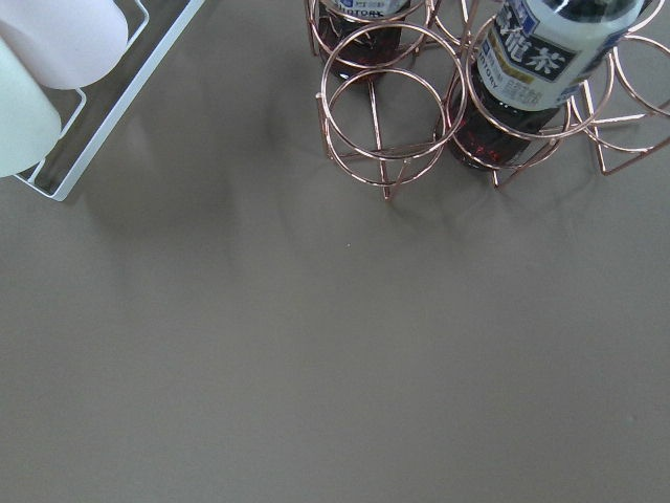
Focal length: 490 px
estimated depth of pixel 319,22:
347 millimeters
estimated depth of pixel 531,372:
379 millimeters
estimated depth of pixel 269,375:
385 millimeters
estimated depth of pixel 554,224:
393 millimeters
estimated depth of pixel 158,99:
415 millimeters
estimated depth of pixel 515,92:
276 millimeters
